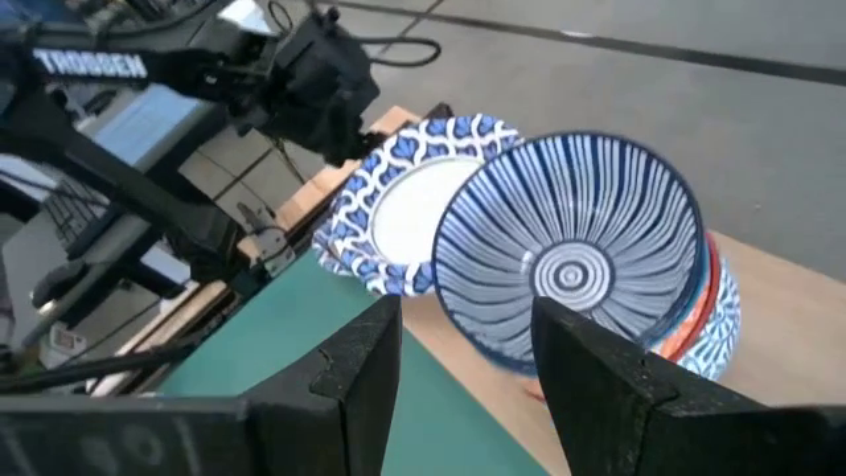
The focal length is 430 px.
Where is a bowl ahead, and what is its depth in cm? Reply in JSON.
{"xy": [571, 225], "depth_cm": 23.0}
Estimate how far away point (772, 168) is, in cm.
126.1
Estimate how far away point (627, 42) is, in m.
1.895
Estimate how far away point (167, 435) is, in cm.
3.5
